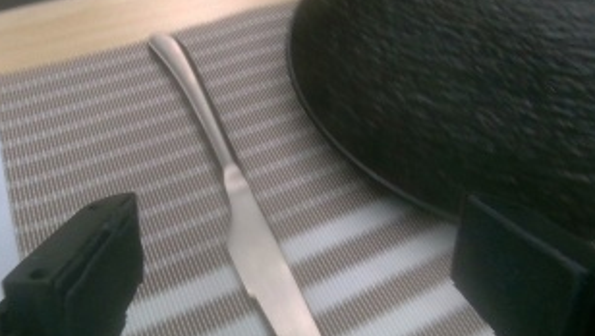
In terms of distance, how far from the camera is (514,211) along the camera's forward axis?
9.0 centimetres

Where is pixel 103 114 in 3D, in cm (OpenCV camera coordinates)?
(-10.1, -2.8, 21.1)

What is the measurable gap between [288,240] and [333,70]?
9.5 centimetres

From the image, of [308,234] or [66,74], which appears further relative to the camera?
[66,74]

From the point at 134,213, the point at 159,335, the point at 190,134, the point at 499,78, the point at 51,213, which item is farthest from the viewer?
the point at 499,78

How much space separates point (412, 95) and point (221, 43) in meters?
0.114

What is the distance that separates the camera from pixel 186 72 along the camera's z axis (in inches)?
9.02

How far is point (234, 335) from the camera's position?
6.16 inches

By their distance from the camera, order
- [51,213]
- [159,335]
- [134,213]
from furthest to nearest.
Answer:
1. [51,213]
2. [159,335]
3. [134,213]

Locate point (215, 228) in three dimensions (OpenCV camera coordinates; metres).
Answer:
(-0.036, 0.027, 0.181)

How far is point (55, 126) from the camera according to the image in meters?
0.202

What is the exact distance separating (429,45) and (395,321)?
159mm

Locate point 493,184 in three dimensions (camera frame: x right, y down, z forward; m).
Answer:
(0.088, 0.008, 0.197)

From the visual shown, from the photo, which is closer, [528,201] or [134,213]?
[134,213]

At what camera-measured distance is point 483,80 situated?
24.0 centimetres

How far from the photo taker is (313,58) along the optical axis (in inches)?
8.76

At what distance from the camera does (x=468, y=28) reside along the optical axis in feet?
0.858

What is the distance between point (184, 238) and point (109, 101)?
0.303 feet

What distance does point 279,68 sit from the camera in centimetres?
24.5

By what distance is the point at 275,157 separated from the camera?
0.681 feet

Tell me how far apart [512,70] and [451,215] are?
0.385 feet

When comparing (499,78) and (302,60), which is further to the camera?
(499,78)

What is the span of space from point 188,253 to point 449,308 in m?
0.110
